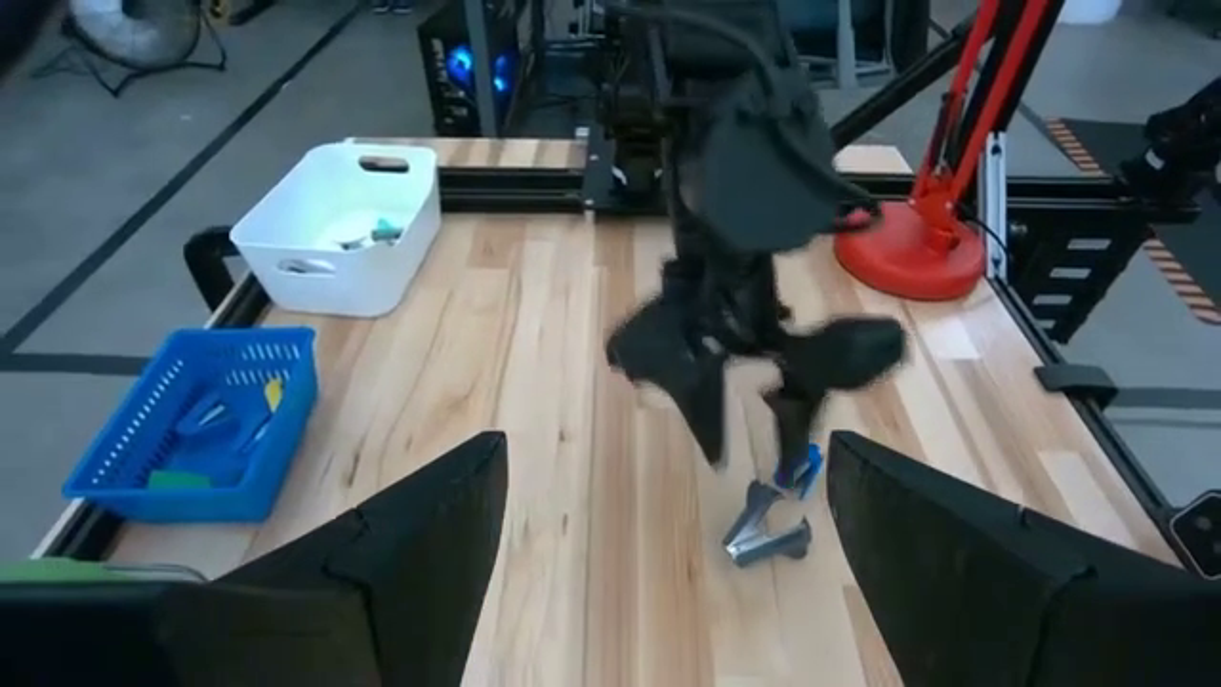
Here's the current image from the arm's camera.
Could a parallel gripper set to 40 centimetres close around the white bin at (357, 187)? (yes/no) yes
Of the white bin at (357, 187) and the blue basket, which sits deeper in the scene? white bin
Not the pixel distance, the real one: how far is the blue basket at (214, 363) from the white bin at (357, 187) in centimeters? 26.8
